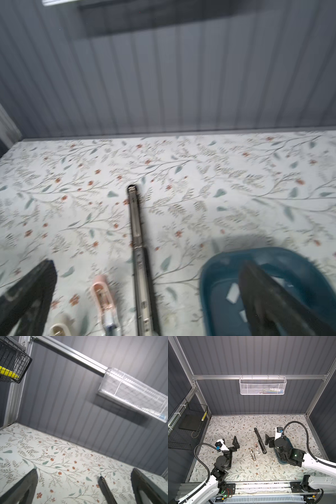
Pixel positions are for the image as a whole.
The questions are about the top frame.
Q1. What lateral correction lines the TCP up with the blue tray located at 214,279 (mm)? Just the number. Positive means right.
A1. 111

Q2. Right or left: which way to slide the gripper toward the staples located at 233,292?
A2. right

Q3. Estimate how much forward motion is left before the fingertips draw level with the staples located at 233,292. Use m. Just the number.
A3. 0.115

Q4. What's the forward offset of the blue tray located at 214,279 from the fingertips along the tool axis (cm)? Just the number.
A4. 13.0

